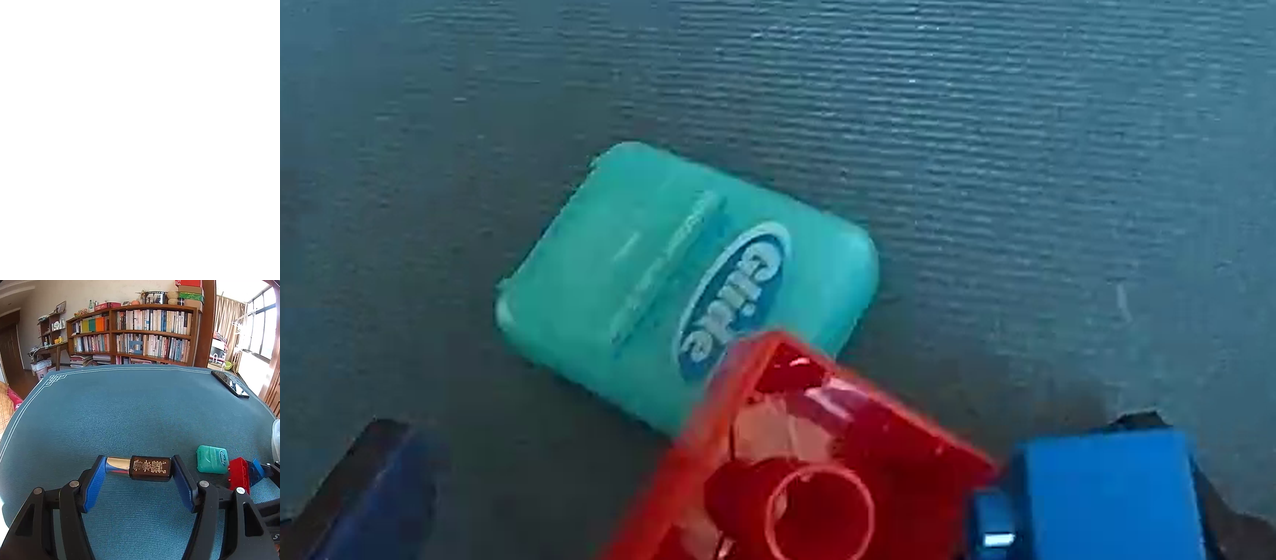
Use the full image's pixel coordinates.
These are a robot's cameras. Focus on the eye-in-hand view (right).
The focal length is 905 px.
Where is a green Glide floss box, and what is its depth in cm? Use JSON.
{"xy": [688, 283], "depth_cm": 12.7}
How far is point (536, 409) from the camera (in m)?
0.135
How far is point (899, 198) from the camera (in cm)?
14.5
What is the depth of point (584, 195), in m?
0.142
